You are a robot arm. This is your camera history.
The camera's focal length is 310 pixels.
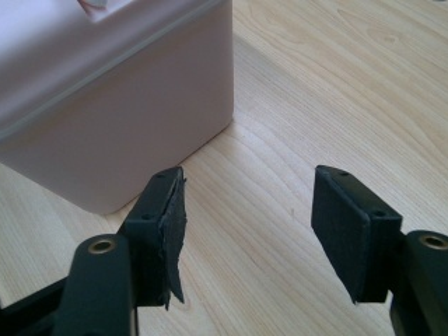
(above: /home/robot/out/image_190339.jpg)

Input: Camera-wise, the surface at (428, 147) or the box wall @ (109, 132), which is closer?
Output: the box wall @ (109, 132)
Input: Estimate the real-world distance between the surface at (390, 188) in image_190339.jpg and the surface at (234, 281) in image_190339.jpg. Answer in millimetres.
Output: 139 mm
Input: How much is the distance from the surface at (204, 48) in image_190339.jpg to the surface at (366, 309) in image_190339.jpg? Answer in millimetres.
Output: 197 mm
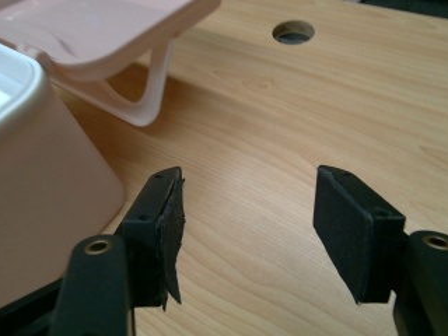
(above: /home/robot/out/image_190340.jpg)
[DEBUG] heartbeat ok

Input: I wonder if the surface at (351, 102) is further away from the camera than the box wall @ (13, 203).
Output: yes
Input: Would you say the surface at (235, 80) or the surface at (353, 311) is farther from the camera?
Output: the surface at (235, 80)
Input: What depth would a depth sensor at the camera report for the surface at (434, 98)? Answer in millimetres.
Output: 282 mm
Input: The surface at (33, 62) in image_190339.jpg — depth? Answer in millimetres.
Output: 117 mm
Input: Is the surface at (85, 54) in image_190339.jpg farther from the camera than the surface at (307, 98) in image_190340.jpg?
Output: no
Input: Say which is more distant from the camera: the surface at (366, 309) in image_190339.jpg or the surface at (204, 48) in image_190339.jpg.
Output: the surface at (366, 309) in image_190339.jpg
